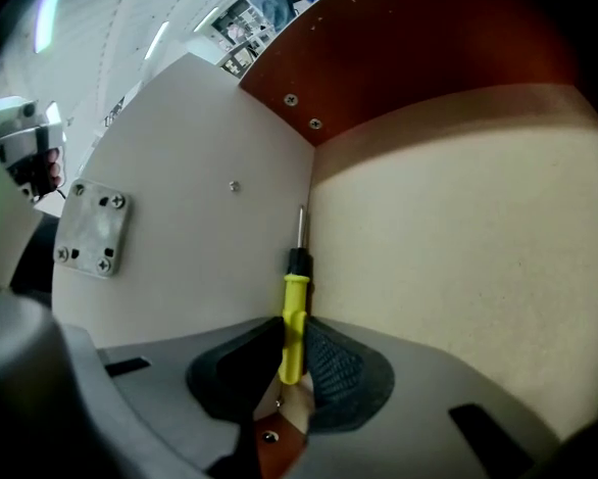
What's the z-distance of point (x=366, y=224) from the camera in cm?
9.9 centimeters.
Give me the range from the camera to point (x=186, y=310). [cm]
6.5 centimeters.
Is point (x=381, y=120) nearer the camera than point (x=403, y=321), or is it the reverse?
Point (x=403, y=321).
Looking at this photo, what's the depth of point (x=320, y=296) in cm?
11.0 centimeters.
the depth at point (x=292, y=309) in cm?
10.6 centimeters.
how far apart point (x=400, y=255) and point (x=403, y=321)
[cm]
3.7 centimeters.
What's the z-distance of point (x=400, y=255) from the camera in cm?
7.9 centimeters.
